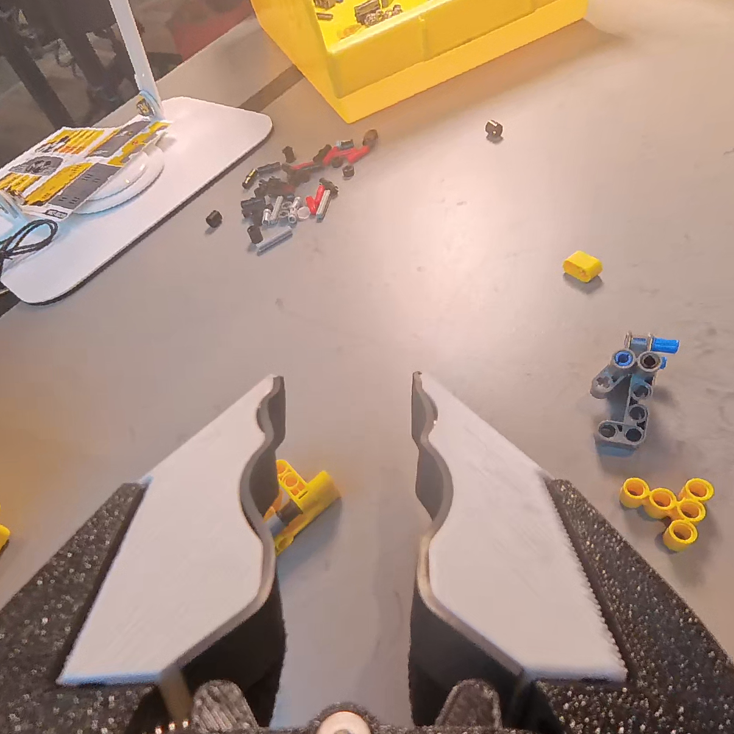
I need the actual distance from the spot at pixel column 608, row 557 to the spot at pixel column 353, row 117, not the on-screen one. (Unit: cm)
Answer: 36.1 cm
Of the spot at pixel column 353, row 117 and the spot at pixel column 11, row 150, which one is farther from the camera?
Answer: the spot at pixel column 11, row 150
depth from camera for the spot at pixel column 61, row 566
(Unit: cm)
Answer: 7.2 cm
